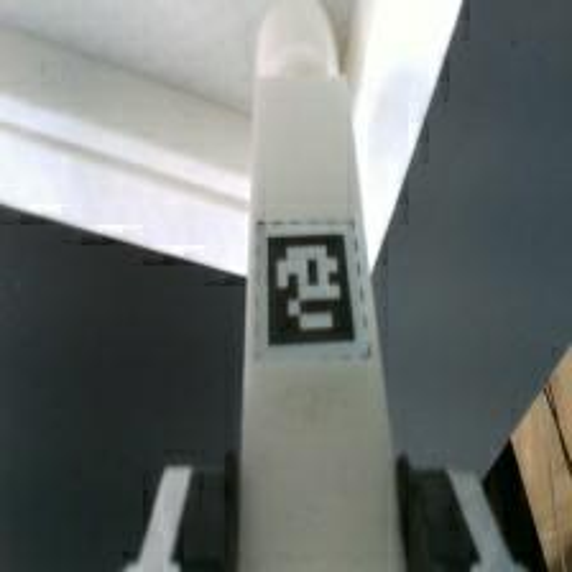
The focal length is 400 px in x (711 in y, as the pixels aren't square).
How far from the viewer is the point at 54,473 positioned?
11.37 inches

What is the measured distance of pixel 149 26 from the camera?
162 mm

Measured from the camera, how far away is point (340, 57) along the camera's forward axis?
169 mm

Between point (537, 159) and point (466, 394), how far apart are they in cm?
10.7

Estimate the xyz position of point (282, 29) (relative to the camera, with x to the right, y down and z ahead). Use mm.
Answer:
(-3, -54, 152)

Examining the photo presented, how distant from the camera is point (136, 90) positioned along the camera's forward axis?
0.167 metres

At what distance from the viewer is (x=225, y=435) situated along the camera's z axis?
0.920ft

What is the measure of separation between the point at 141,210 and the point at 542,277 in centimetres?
21.7

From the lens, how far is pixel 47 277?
0.705 feet

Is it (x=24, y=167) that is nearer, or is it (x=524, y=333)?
(x=24, y=167)

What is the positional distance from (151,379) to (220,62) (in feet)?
0.435

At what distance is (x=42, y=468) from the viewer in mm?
285

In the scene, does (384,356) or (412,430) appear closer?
(384,356)

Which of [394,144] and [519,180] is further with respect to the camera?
[519,180]

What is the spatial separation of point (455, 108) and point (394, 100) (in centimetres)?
5.2

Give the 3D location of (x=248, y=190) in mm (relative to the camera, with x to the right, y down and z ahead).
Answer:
(-17, -21, 166)

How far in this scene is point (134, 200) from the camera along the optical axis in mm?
163
